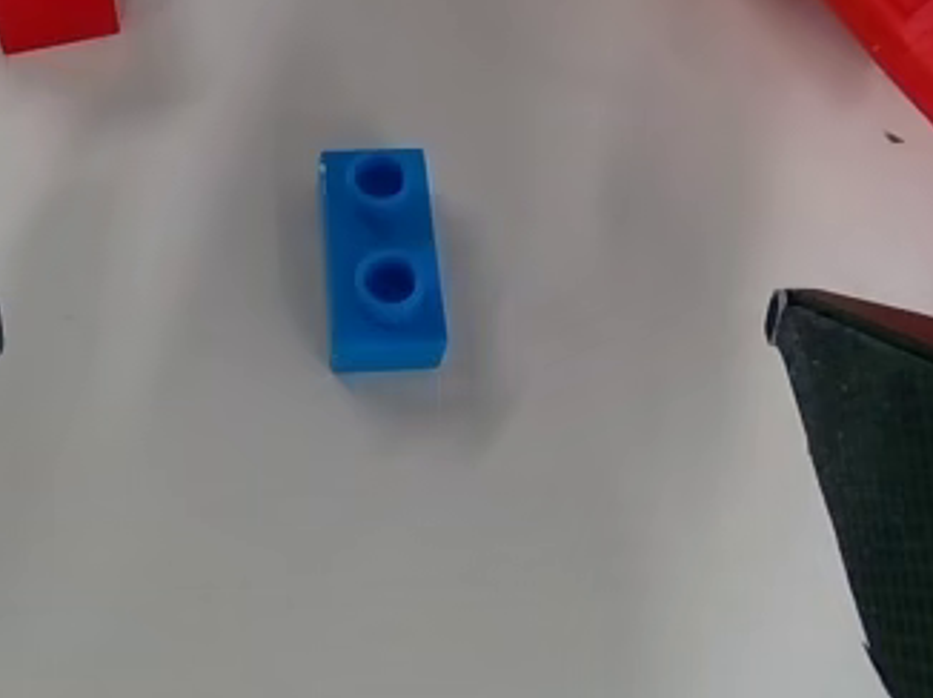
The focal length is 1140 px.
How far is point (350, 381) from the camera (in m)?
0.17
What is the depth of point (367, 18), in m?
0.20
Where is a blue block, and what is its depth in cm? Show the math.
Pixel: (384, 281)
Edges: (376, 152), (389, 369)
Size in the image = √((389 - 376)² + (369 - 152)²) = 217 px
Actual size ≈ 3.2 cm
Distance from the camera = focal length · actual size / size in the image = 1140 · 3.2 / 217 = 16.8 cm
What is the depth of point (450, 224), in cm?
18.3
